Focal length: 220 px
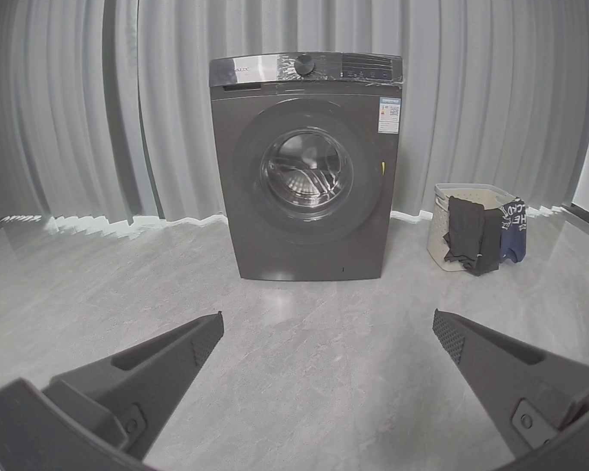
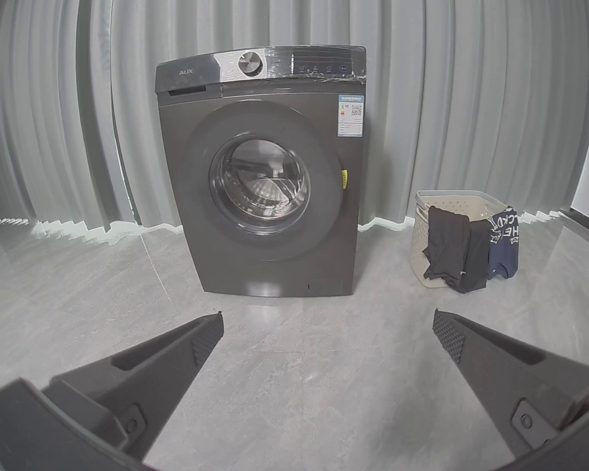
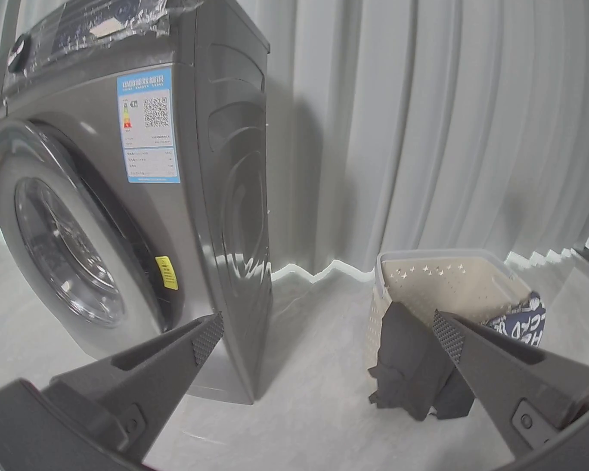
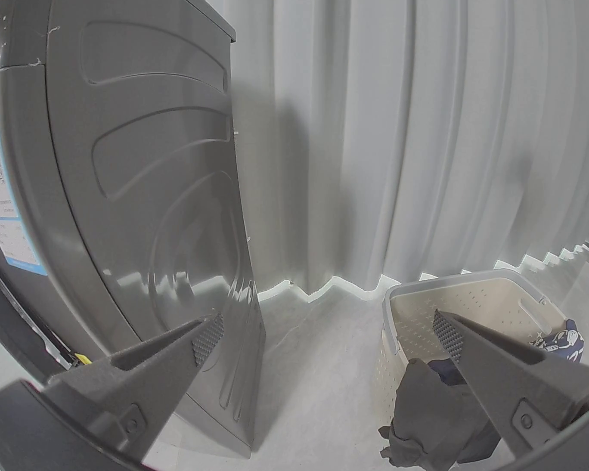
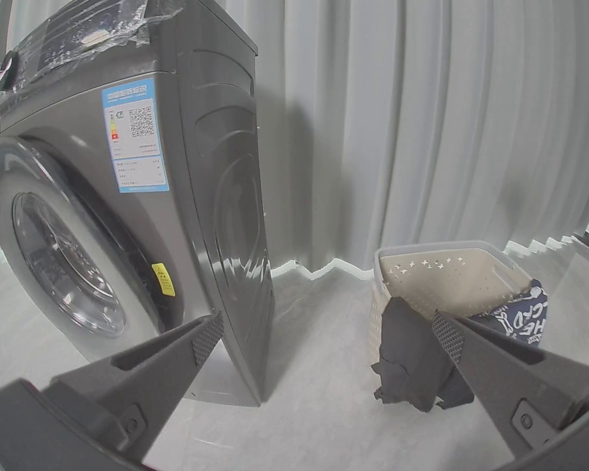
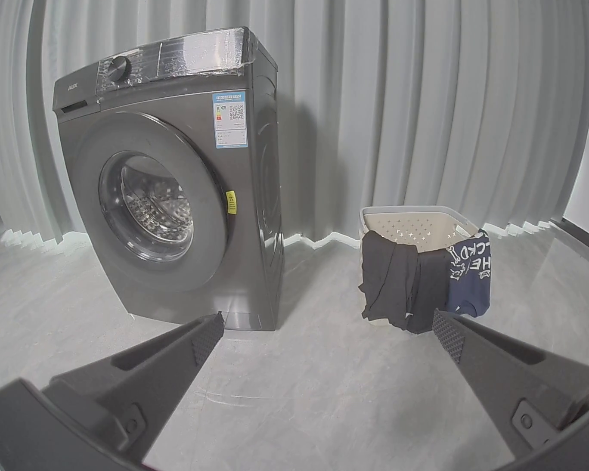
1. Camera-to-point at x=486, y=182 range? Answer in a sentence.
It's about 986 millimetres away.
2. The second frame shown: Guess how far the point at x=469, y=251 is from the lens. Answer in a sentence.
I'd estimate 658 millimetres.
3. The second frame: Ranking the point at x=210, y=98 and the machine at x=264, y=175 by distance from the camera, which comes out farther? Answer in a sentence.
The machine at x=264, y=175 is further.
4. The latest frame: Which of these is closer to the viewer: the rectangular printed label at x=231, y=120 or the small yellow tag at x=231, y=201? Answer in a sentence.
The rectangular printed label is in front.
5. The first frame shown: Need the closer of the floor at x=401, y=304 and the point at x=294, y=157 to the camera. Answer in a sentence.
That would be the point at x=294, y=157.
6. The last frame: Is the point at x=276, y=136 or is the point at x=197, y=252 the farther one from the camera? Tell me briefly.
Looks like the point at x=276, y=136.
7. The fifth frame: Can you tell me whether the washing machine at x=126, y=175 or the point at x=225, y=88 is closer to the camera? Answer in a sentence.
Pretty sure it's the washing machine at x=126, y=175.
